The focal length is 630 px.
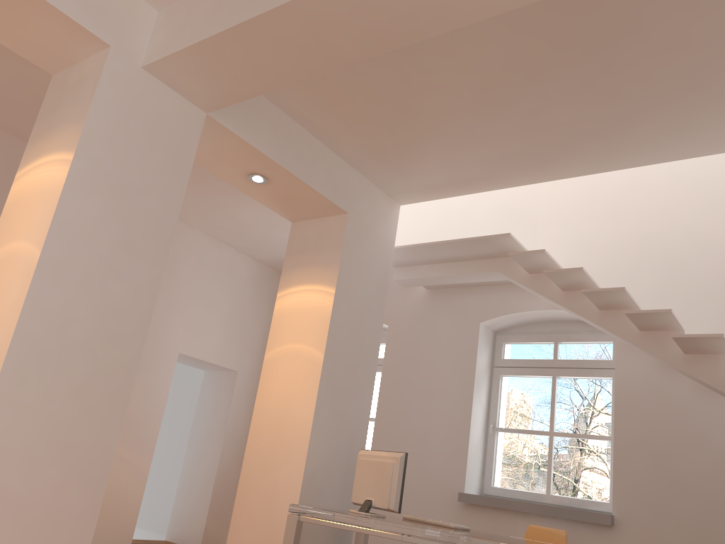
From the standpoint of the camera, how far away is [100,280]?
10.9 ft

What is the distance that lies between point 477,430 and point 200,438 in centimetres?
341

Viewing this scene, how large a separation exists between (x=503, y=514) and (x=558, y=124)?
11.0 ft

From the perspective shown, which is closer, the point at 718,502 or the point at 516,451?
the point at 718,502

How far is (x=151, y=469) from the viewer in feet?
27.4

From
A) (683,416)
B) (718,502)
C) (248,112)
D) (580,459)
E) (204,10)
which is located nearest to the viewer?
(204,10)

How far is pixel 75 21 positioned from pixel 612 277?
15.2ft

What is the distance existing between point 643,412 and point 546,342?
123cm

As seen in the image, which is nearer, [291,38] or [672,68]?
[291,38]

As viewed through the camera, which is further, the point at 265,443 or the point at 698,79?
the point at 265,443

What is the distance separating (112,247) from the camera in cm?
340

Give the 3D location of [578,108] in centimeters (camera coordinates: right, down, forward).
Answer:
(139, -105, 402)

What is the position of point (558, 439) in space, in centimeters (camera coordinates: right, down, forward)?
(234, 200, 750)

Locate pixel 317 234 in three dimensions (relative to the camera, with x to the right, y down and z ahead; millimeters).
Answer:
(-377, -318, 5266)

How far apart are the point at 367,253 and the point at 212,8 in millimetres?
2466

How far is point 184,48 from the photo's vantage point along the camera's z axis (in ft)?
11.2

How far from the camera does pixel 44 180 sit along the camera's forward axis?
132 inches

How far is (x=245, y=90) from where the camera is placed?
3.69m

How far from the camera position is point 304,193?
16.1 feet

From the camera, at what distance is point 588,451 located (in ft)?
23.8

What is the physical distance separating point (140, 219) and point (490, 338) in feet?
13.0

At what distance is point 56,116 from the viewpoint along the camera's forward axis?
11.7 feet

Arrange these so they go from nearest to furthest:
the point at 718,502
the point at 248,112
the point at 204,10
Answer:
the point at 204,10 < the point at 248,112 < the point at 718,502
